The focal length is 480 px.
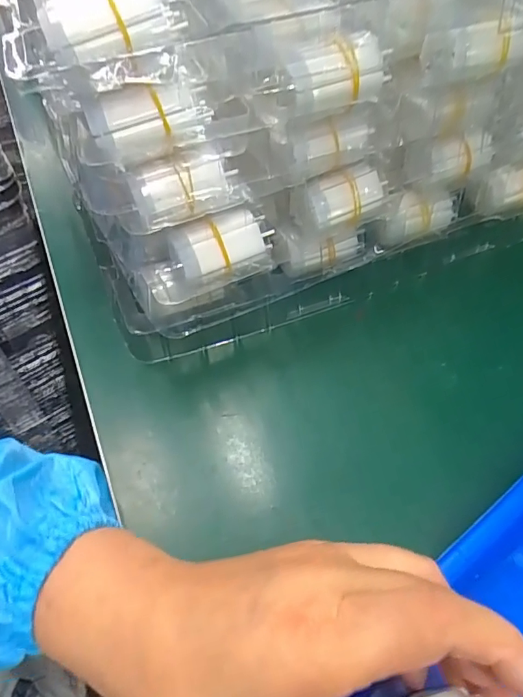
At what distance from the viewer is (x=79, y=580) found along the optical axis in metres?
0.196

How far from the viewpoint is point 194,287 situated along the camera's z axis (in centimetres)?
30.8

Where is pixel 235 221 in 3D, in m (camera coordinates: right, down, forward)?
(-0.016, -0.079, 0.300)

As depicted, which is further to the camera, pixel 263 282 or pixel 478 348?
pixel 478 348

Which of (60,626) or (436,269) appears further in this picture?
(436,269)

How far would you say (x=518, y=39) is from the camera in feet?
0.959

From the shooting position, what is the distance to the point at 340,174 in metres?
0.324

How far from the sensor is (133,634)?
174 mm

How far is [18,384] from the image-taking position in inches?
27.65

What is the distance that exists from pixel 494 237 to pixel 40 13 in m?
0.347

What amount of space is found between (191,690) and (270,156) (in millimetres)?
266

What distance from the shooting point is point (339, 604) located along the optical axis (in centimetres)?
15.3

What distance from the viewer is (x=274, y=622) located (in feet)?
0.504

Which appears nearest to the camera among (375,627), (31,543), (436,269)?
(375,627)

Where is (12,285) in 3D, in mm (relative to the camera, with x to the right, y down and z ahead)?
(-302, -76, 587)

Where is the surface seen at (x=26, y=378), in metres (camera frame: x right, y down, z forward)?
(-0.342, 0.043, 0.706)

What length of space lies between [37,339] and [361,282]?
500mm

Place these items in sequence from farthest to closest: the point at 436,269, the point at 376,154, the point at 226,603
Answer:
the point at 436,269, the point at 376,154, the point at 226,603

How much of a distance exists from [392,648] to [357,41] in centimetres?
28.8

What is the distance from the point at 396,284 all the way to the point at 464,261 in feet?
0.210

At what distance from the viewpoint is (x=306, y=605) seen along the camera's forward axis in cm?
15.4

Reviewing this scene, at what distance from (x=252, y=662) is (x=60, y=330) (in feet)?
2.061

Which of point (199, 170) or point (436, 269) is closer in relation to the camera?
point (199, 170)
